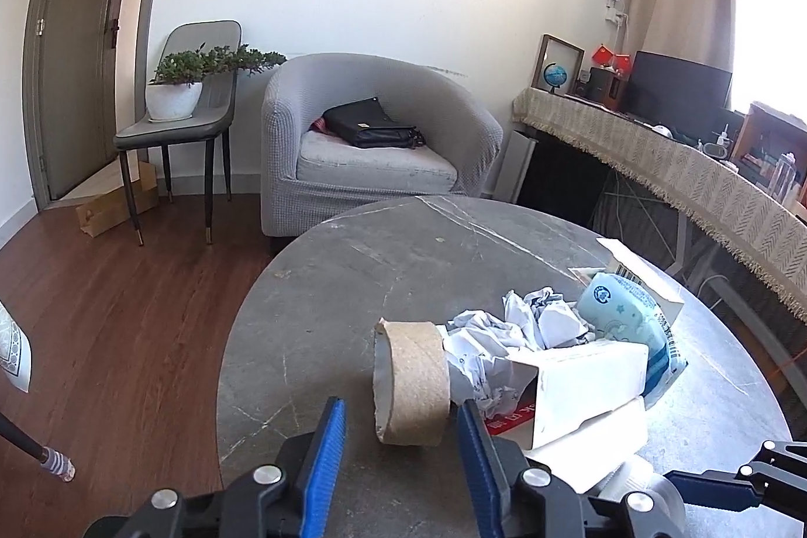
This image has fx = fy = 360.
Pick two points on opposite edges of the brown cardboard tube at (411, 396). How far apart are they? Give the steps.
True size ≈ 4.7 cm
Endpoints: (410, 445), (414, 321)
Apparent size = √((414 - 410)² + (445 - 321)²) = 124 px
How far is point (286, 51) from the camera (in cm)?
112.6
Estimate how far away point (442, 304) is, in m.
0.223
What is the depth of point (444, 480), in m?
0.133
